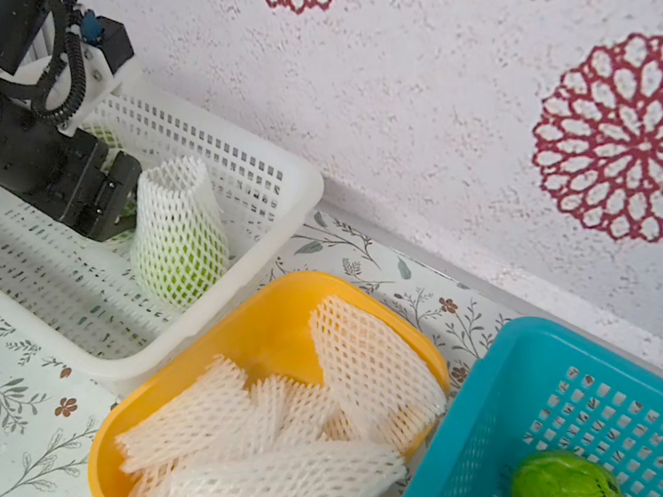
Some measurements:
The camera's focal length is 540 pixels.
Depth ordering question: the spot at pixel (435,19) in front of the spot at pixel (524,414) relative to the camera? Nope
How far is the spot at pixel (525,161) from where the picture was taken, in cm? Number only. 52.8
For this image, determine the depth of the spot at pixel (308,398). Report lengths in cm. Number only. 40.6
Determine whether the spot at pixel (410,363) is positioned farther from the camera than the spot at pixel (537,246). Nope
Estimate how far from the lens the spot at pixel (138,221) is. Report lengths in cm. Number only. 43.5
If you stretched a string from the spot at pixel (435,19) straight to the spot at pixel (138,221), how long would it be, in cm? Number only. 30.9
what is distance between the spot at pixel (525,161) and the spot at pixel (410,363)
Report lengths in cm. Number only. 24.1
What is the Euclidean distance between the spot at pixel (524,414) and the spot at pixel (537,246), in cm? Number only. 19.8
